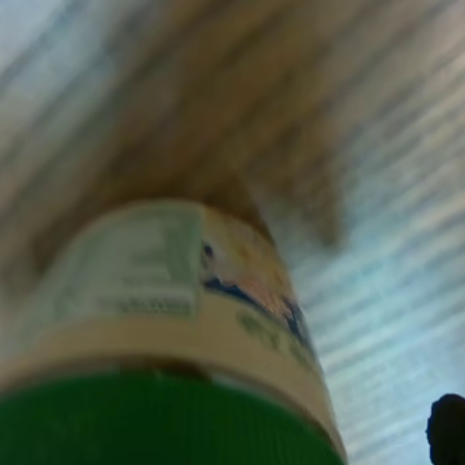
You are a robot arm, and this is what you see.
The horizontal and vertical correction to target the green-lidded jar near (154, 398) is 1 cm to the left and 3 cm up.
